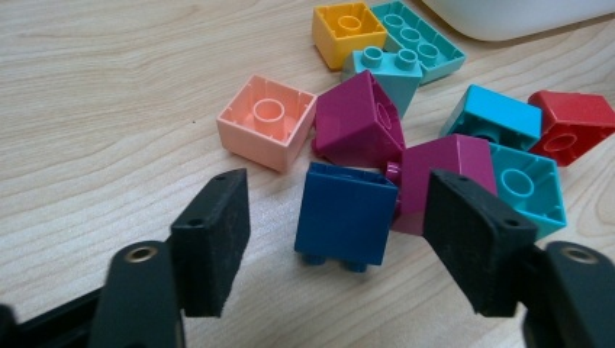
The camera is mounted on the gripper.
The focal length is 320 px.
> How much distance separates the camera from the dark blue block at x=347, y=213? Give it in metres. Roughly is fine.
0.09 m.
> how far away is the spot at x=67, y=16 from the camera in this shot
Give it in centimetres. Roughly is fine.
19 cm.
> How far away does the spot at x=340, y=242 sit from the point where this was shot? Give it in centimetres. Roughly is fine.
9 cm.
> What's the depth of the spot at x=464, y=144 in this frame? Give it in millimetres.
121 mm.
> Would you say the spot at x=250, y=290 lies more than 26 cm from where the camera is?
No.
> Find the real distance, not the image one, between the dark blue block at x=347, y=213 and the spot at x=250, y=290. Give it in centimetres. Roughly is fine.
5 cm.
